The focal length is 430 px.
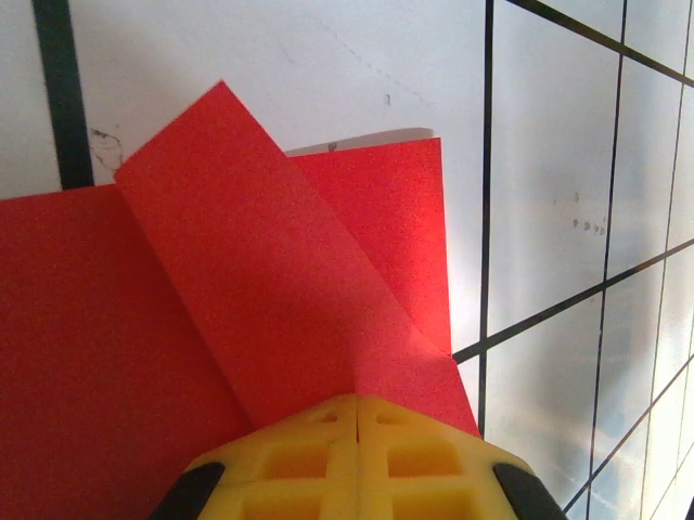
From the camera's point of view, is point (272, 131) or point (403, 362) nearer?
point (272, 131)

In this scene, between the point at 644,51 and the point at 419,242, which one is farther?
the point at 644,51

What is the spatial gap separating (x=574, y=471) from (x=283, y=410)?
18.0 centimetres

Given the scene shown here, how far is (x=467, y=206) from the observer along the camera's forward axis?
0.381 ft

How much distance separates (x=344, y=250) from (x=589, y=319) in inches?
5.96

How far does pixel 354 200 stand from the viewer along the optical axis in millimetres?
88

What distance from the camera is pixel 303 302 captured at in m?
0.077

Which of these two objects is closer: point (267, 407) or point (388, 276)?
point (267, 407)

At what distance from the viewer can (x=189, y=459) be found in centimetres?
6.9

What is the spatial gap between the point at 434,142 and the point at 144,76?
6.4cm

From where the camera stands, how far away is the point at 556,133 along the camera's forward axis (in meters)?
0.145

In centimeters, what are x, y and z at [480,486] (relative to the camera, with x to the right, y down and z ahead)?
(1.9, 3.1, 5.9)

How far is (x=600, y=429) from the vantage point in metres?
0.212

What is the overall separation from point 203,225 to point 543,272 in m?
0.126

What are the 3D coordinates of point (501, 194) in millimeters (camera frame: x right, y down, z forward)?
(46, -20, 127)

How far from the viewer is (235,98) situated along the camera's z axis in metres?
0.067

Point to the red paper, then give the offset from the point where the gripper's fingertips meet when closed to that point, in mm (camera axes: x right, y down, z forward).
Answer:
(98, 347), offset (-36, -22, -34)

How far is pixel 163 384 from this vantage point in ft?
0.215
